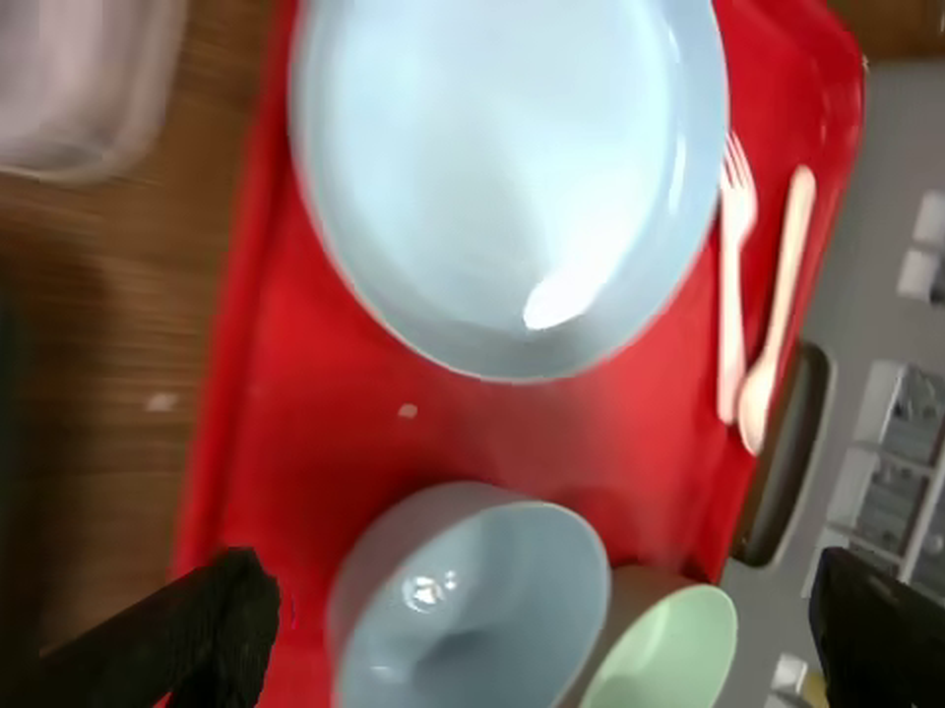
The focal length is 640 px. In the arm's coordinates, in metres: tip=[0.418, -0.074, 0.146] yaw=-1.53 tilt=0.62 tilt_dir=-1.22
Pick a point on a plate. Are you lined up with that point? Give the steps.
Plate: pixel (504, 179)
Spot straight below the gripper: (287, 350)
Offset right in the picture: about 0.085 m
Offset up in the picture: about 0.057 m
Picture right, in the arm's axes = (cos(yaw), sin(yaw)) = (cos(-1.53), sin(-1.53)) = (0.041, -0.999)
Picture up, in the arm's axes = (-sin(yaw), cos(yaw)) = (0.999, 0.041)
Move = offset right * picture right + offset up * picture up = 0.085 * (0.041, -0.999) + 0.057 * (0.999, 0.041) = (0.060, -0.083) m
Goal = tip + move = (0.418, -0.074) + (0.060, -0.083) = (0.478, -0.157) m
Distance to move = sqrt(0.060^2 + (-0.083)^2) = 0.102 m
Lined up (within 0.02 m)? 0.102 >= 0.02, so no
